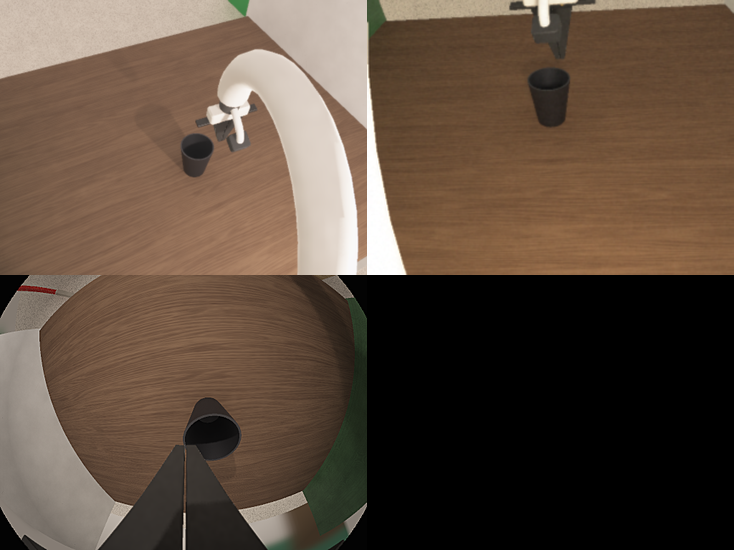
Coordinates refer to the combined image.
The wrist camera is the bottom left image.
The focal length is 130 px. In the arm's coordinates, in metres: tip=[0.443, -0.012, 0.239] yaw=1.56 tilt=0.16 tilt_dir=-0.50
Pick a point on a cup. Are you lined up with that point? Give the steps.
Cup: at (212, 430)
Where the gripper would land: (192, 389)
Error right in the image: about 0.043 m
Error up in the image: about -0.073 m
Image right, in the arm's axes = (cos(yaw), sin(yaw)) = (cos(1.56), sin(1.56)) = (0.011, 1.000)
Image up, in the arm's axes = (-sin(yaw), cos(yaw)) = (-1.000, 0.011)
Move = error right * image right + error up * image up = 0.043 * (0.011, 1.000) + (-0.073) * (-1.000, 0.011) = (0.073, 0.042) m
New position = tip + move = (0.443, -0.012) + (0.073, 0.042) = (0.516, 0.030) m
Distance to move = sqrt(0.073^2 + 0.042^2) = 0.084 m
Lined up (within 0.02 m)? 0.084 >= 0.02, so no
